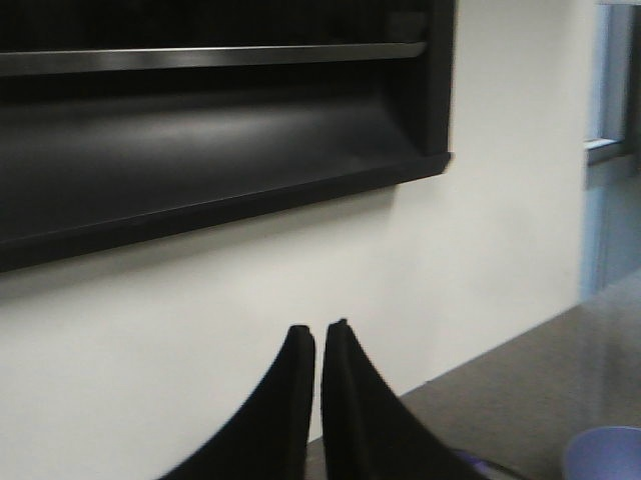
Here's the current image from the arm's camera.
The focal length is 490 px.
The direct distance between the pale wall at x=481, y=260 and pixel x=8, y=223 works out to 55.9 centimetres.
From the lens, the pale wall at x=481, y=260 is about 68.2 centimetres away.
The camera's distance to pixel x=8, y=223 comes out to 31.3 centimetres.
The z-distance from the camera to pixel x=457, y=279 is 66.3 centimetres.
Of pixel x=411, y=160 and pixel x=110, y=71, the lower depth value goes to pixel x=110, y=71.
The range from the camera to pixel x=134, y=267 is 41.9 centimetres.
In camera coordinates, pixel x=326, y=114 has a depth of 46.0 centimetres.
A straight line from pixel x=110, y=71 to pixel x=457, y=279 would be 49.7 centimetres long.
